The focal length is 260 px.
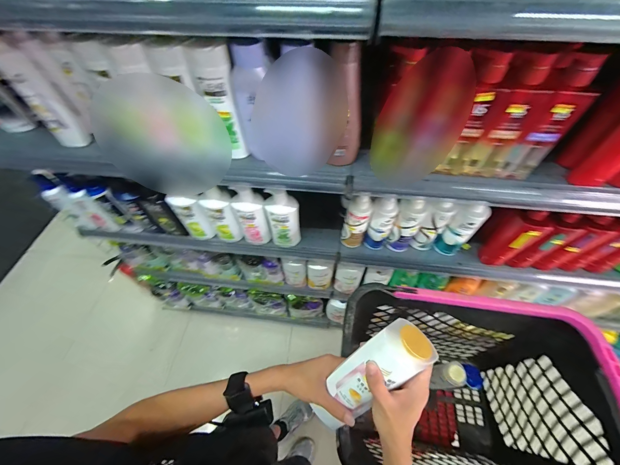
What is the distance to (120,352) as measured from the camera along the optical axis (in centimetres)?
159.2

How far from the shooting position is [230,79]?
44.5 cm

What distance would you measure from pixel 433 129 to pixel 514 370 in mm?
792

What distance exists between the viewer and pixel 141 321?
5.332 feet

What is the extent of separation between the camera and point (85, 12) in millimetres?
348

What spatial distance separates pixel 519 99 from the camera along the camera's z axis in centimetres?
41.2

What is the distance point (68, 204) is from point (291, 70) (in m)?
0.796

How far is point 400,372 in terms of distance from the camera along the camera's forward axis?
0.317 m

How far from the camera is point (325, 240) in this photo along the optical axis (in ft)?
2.803

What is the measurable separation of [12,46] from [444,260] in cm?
108.6

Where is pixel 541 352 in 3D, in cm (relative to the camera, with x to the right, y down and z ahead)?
(63.4, 32.8, 71.4)

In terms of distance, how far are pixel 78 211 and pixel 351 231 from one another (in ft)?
2.719

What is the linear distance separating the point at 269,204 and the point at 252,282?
545 mm

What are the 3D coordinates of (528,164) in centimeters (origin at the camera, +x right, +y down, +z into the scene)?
(42.4, -13.2, 50.5)

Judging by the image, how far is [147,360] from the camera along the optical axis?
1.594 m

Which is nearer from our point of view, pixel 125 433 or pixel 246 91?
pixel 125 433

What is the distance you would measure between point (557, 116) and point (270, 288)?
3.363ft

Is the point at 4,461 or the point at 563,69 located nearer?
the point at 4,461

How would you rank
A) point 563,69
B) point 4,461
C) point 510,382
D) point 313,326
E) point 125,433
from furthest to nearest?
1. point 313,326
2. point 510,382
3. point 563,69
4. point 125,433
5. point 4,461

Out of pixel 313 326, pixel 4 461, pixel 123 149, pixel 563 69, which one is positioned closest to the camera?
pixel 4 461

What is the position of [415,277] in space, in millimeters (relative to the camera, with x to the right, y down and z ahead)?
(400, 171, 995)

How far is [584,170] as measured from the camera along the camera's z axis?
498 millimetres

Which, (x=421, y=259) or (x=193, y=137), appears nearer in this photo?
(x=193, y=137)
